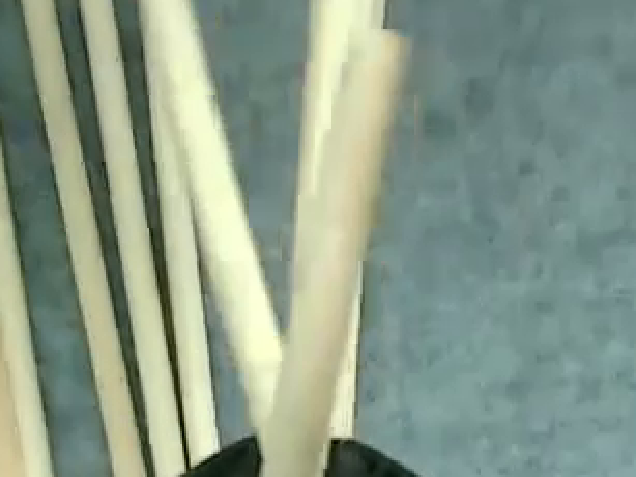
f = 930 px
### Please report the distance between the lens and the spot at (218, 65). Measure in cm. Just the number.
18.9

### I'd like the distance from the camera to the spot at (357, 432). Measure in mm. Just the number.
186

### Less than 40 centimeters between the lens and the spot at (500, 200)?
Yes

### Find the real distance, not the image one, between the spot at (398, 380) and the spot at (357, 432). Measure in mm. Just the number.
13

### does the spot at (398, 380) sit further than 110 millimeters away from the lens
Yes

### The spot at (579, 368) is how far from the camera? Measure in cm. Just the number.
18.7

